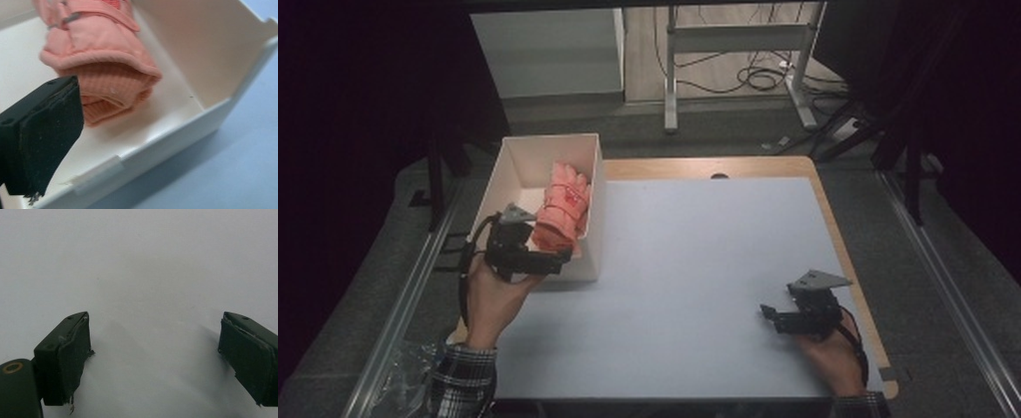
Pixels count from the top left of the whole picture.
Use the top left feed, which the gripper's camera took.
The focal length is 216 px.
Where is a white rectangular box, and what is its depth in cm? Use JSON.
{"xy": [236, 64], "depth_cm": 17.4}
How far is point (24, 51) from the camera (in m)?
0.27
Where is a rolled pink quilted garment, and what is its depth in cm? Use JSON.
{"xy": [95, 64], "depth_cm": 15.5}
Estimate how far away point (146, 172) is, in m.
0.21
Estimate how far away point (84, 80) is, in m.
0.15
